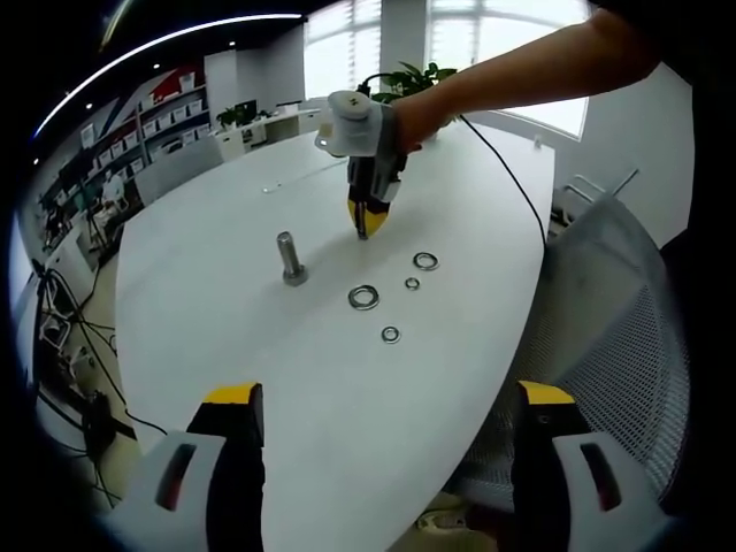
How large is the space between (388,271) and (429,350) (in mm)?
119

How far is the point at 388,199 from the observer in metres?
0.292

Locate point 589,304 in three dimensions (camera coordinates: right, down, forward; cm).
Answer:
(25.3, 2.7, 21.5)

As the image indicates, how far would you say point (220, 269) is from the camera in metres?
0.312

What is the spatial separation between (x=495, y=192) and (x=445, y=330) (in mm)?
443

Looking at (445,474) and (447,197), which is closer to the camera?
(445,474)

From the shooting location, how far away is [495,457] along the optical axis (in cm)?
14.8

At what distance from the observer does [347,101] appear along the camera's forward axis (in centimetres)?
17.9

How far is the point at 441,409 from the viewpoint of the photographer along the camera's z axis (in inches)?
7.33

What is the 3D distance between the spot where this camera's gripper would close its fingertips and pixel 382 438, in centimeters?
8.7

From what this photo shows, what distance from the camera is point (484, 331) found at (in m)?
0.244

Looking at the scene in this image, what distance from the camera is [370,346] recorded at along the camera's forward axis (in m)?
0.233

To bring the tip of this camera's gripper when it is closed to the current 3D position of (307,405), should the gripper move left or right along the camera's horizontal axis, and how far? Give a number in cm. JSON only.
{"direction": "left", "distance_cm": 6.8}

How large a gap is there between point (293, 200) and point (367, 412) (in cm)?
43.2

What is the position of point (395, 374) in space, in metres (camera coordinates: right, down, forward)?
(0.013, 0.085, 0.212)

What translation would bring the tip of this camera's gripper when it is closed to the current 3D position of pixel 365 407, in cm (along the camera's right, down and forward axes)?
(-1.7, 4.9, 7.3)

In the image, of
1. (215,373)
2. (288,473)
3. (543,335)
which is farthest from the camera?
(543,335)

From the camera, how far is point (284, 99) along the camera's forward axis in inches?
127.16

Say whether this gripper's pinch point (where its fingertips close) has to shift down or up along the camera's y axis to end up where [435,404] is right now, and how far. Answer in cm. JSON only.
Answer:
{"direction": "down", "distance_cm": 4.9}

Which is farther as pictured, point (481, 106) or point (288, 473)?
point (481, 106)

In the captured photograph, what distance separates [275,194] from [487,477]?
60.3cm

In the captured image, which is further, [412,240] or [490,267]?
[412,240]

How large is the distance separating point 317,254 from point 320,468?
10.52 inches

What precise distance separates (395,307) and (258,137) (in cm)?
311.3

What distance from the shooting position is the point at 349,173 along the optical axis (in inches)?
12.35

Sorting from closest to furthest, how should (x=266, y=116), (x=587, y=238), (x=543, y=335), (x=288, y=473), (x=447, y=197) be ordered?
(x=288, y=473), (x=543, y=335), (x=587, y=238), (x=447, y=197), (x=266, y=116)

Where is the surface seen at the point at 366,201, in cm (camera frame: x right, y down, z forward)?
(-2.1, -11.2, 32.9)
